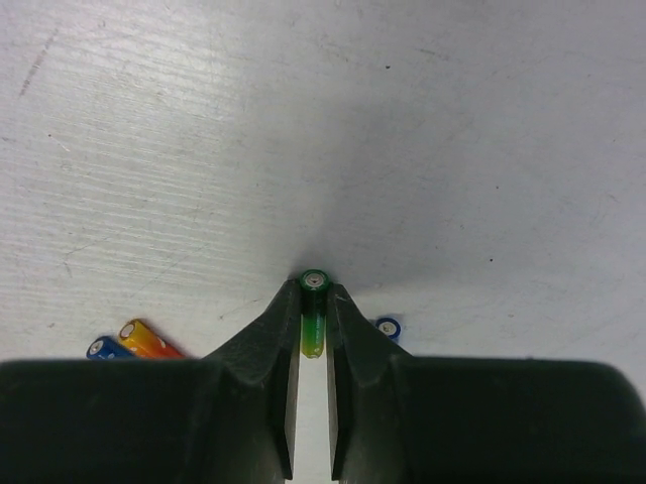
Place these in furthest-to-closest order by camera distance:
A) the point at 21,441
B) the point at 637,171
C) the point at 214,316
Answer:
the point at 214,316
the point at 637,171
the point at 21,441

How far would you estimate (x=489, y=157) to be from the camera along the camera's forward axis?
0.374 feet

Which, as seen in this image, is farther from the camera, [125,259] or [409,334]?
[409,334]

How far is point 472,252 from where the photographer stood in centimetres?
14.0

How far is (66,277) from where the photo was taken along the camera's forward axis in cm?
14.3

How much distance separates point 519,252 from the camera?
141 mm

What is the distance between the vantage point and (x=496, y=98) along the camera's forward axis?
0.102 meters

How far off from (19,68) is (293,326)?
0.297 feet

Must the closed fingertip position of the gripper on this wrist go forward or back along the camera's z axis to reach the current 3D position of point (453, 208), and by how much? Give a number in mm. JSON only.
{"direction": "back", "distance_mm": 23}

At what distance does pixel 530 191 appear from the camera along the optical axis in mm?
123

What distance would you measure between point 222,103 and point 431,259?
0.286 feet

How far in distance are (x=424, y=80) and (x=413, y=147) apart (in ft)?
0.062

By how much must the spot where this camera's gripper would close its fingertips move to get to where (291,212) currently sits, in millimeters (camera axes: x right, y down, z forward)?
(-6, -28, -24)

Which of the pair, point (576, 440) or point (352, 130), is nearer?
point (576, 440)

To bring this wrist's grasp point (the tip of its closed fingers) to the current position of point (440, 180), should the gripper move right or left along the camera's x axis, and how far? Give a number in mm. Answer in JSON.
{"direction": "right", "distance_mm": 39}

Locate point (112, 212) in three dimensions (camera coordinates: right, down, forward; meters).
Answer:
(-0.065, -0.009, 0.123)

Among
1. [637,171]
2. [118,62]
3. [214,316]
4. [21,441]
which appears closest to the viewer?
[21,441]

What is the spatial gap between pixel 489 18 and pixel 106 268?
0.139 m

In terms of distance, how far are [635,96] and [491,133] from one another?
0.121 ft

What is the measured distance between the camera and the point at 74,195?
118 mm

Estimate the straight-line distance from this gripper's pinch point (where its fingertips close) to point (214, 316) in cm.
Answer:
4.3

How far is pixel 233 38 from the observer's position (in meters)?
0.091

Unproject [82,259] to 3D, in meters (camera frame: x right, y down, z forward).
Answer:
(-0.083, 0.007, 0.137)

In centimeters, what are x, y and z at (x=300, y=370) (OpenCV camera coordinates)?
(-1.0, 6.3, 19.1)

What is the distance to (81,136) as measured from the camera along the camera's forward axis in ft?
0.347

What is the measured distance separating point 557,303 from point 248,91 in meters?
0.145

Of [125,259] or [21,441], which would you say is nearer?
[21,441]
